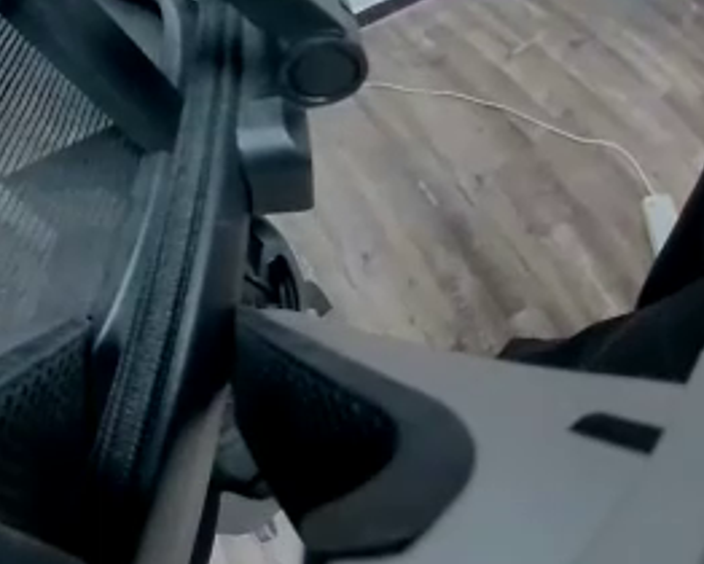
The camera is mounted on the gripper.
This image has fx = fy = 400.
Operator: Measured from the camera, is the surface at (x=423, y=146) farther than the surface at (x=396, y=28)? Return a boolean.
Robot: False
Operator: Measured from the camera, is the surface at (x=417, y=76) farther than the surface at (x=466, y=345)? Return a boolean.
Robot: True
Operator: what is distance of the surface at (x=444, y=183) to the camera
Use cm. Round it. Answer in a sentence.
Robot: From where the picture was taken, the surface at (x=444, y=183) is about 136 centimeters away.
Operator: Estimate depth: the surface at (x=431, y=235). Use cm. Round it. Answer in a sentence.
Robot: The distance from the camera to the surface at (x=431, y=235) is 129 centimeters.
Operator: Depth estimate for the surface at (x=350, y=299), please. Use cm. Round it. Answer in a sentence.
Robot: Relative to the camera, the surface at (x=350, y=299) sits at a depth of 123 centimeters.
